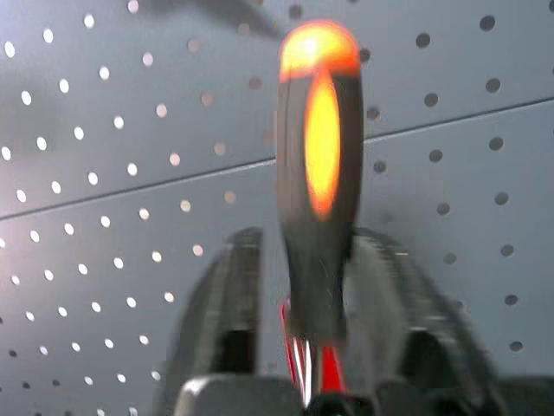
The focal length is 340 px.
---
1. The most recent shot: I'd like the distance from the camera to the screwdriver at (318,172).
0.088 m
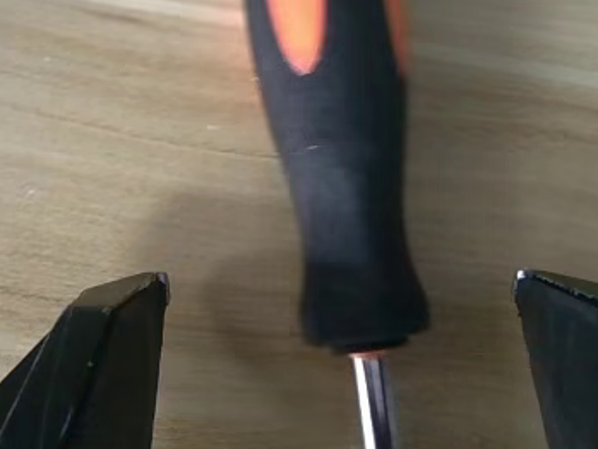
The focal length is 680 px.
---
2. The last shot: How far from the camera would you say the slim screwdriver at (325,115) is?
0.106 m
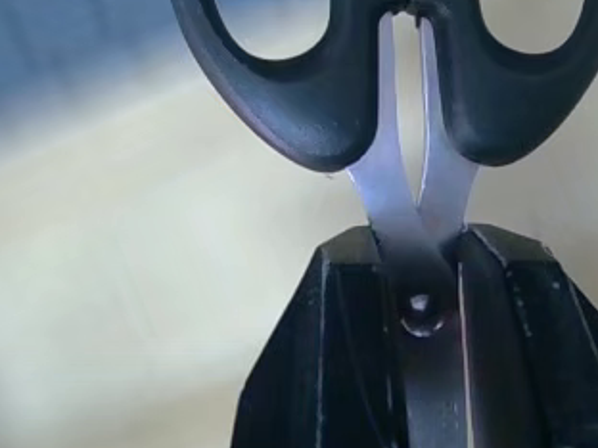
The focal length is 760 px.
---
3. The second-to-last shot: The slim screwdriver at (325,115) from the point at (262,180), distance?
0.023 m
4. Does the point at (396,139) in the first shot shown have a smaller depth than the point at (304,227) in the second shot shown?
nope
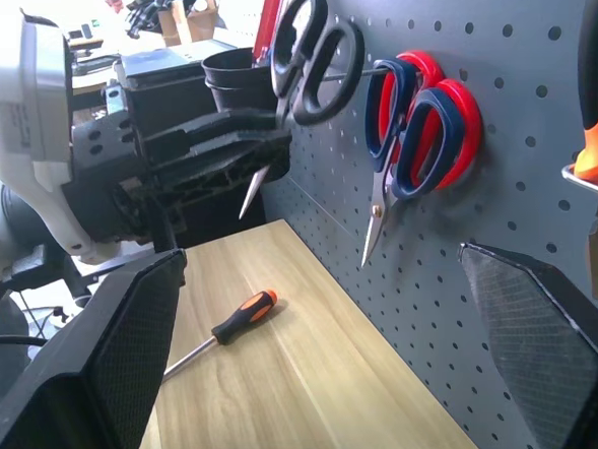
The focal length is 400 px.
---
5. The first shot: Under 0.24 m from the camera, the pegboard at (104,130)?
yep
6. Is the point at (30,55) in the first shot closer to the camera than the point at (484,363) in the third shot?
nope
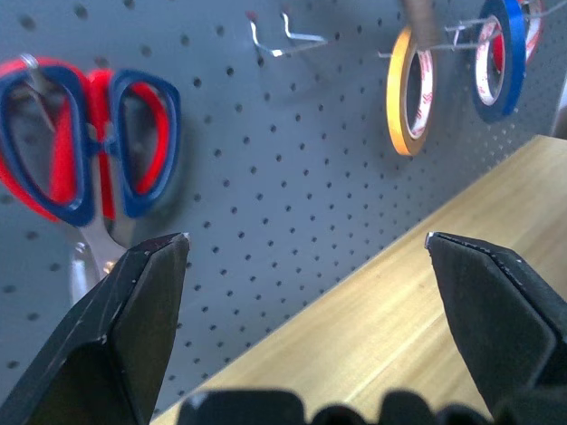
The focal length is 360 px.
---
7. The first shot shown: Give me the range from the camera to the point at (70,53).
0.179 m
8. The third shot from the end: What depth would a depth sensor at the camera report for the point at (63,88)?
0.241 m
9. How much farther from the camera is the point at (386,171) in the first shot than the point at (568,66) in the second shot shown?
0.035 m
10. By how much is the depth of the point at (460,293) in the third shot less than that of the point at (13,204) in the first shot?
0.112 m
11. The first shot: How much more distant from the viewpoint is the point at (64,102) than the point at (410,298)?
0.115 m
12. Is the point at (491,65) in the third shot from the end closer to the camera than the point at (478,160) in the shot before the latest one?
yep
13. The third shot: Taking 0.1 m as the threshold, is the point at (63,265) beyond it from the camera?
yep
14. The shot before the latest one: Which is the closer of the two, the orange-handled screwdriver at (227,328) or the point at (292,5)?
the point at (292,5)
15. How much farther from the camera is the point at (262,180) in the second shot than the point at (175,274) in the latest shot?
0.031 m
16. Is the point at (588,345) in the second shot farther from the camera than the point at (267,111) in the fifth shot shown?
nope
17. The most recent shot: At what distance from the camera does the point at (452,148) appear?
0.436 m
